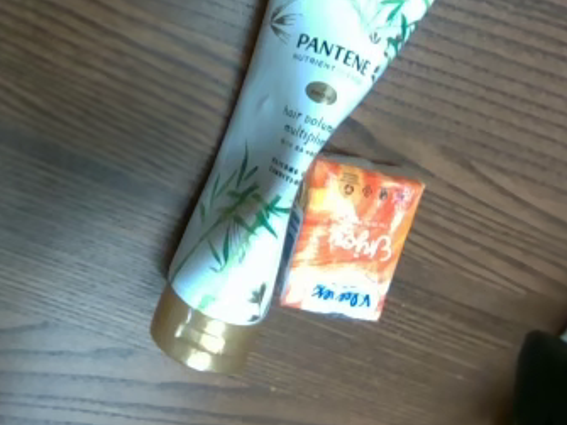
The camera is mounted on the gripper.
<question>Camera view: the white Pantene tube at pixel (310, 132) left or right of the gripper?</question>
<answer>right</answer>
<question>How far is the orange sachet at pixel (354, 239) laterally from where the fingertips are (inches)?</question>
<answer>2.5 in to the right</answer>
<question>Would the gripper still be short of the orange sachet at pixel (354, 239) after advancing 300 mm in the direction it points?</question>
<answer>no</answer>
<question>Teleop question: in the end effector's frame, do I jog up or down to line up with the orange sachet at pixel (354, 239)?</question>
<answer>down</answer>
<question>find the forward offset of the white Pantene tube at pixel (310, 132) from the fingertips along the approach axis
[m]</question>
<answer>about 0.126 m</answer>
